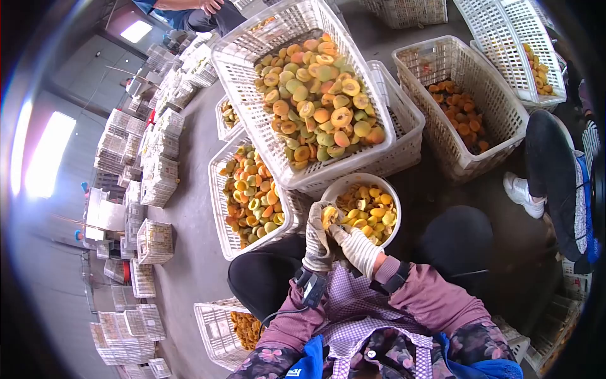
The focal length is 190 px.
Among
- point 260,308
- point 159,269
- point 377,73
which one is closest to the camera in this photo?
point 260,308

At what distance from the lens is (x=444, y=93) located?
0.659m

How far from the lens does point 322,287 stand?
0.325 meters

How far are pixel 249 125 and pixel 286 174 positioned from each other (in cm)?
18.8

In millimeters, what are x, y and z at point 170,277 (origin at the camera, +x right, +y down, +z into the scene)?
(-1393, 823, 1415)

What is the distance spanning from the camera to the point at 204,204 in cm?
130.0

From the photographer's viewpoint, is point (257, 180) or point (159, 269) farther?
point (159, 269)

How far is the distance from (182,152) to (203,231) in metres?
1.149

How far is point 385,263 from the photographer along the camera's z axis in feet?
0.996

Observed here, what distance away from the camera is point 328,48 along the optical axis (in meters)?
0.487

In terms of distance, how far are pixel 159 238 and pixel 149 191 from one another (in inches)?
23.24

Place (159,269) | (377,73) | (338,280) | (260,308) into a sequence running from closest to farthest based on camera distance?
(260,308)
(338,280)
(377,73)
(159,269)

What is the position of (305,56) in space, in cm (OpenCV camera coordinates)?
(-2.0, -45.7, 52.5)

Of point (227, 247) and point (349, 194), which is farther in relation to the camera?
point (227, 247)

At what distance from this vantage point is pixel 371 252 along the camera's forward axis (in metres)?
0.322

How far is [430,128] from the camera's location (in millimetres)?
604

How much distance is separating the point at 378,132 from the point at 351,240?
334 mm

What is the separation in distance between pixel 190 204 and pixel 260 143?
1243 millimetres

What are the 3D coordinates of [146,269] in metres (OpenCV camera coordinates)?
(-2.013, 0.923, 1.584)

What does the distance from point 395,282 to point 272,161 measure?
0.441m

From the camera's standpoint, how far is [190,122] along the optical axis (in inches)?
74.68

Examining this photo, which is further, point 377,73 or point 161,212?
point 161,212

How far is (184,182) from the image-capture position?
1558 mm
